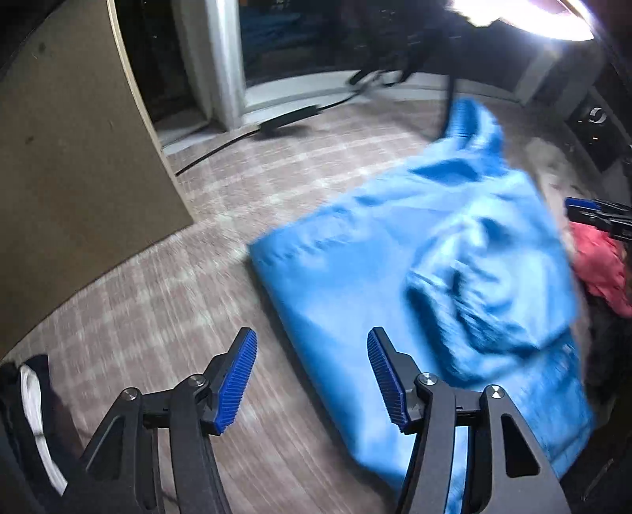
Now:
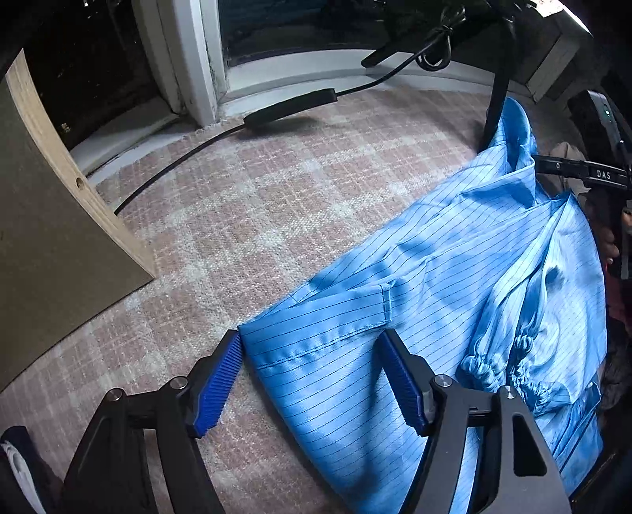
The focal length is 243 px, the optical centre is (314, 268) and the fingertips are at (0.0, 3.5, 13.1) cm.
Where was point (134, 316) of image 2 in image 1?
[176, 246]
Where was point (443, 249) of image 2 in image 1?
[389, 203]
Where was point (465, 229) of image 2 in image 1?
[409, 192]
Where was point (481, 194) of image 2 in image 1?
[426, 171]
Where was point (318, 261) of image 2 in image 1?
[303, 213]
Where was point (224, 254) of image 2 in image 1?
[243, 208]
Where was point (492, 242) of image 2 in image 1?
[434, 202]
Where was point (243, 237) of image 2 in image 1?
[256, 198]
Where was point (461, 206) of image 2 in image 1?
[408, 178]
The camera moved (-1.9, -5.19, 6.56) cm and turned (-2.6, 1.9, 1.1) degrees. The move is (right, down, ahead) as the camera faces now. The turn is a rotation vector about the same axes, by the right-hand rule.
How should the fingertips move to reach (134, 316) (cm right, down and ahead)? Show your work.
In image 1: (176, 246)
Lens distortion: too large to triangulate
Estimated depth ≈ 11.1 cm
Right of the camera ≈ -10.4 cm
Down from the camera ≈ 2.8 cm
From the fingertips = (right, down, depth) - fingertips = (-10.4, 2.8, 11.1) - (0.0, 3.5, 13.1) = (-10.4, -0.7, -2.0) cm
Is that point where the fingertips would close? no
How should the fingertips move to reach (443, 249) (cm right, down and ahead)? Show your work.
In image 1: (389, 203)
Lens distortion: too large to triangulate
Estimated depth ≈ 12.7 cm
Right of the camera ≈ 7.5 cm
Down from the camera ≈ -1.1 cm
From the fingertips = (right, down, depth) - fingertips = (7.5, -1.1, 12.7) - (0.0, 3.5, 13.1) = (7.5, -4.6, -0.4) cm
Is that point where the fingertips would close? no
